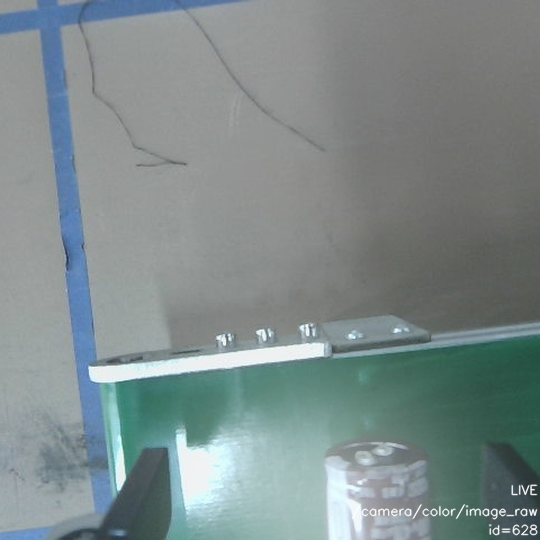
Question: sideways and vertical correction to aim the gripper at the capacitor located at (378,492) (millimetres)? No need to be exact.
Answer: Right: 18 millimetres, then down: 11 millimetres

